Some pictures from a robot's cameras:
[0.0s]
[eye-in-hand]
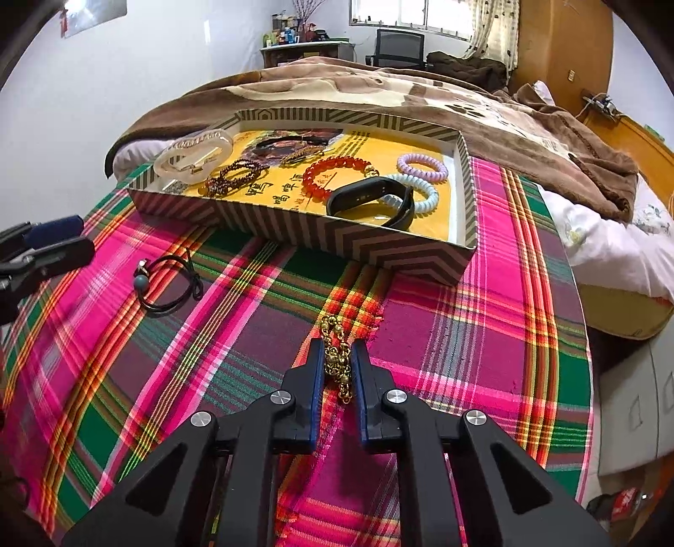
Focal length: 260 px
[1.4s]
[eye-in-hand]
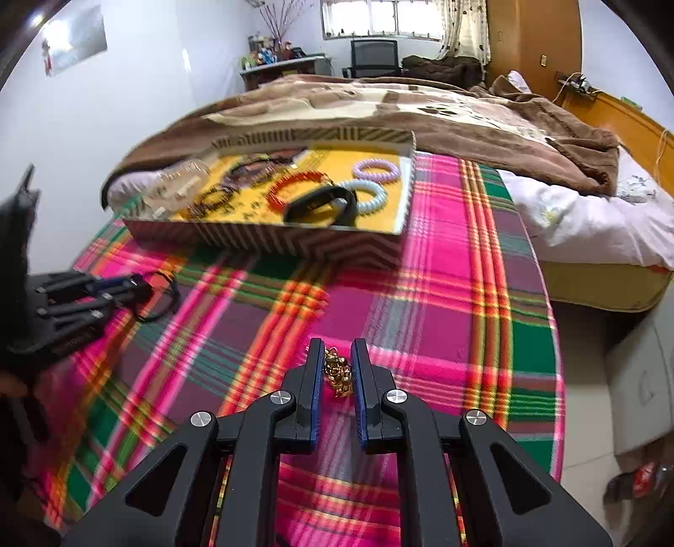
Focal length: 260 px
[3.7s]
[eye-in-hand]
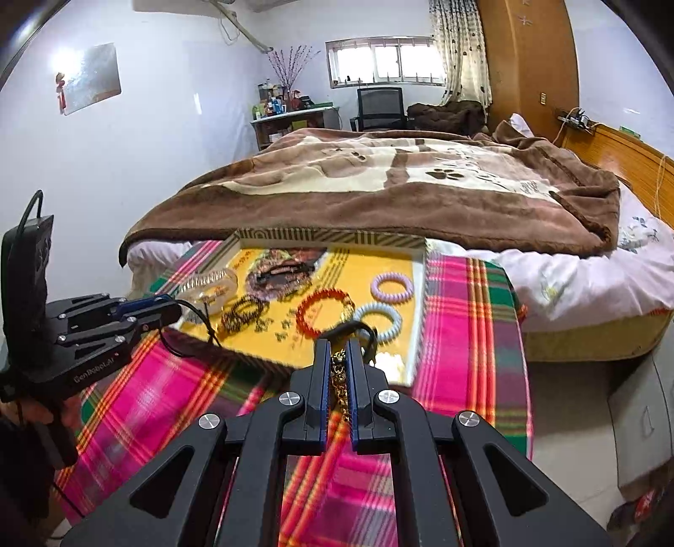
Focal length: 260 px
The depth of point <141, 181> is 114.3 cm.
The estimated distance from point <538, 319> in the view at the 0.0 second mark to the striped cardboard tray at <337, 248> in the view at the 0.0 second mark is 14.9 cm.
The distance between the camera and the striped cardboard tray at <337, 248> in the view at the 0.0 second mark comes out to 16.4 cm.
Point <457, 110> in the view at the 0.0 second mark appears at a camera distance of 63.4 cm.
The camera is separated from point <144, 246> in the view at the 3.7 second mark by 58.1 cm.
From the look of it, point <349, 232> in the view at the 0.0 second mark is 14.8 cm from the camera.
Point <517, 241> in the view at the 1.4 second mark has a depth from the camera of 19.3 cm.
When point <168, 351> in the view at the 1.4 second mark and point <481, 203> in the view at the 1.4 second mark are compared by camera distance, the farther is point <481, 203> in the view at the 1.4 second mark.
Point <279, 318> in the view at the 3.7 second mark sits 30.8 cm from the camera.
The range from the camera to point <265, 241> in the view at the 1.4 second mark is 19.2 cm.
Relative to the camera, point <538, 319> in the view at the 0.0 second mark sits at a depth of 13.8 cm.
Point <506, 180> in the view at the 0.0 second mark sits 25.0 cm from the camera.
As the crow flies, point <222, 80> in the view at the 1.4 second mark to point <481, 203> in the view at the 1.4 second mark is 232.5 cm.
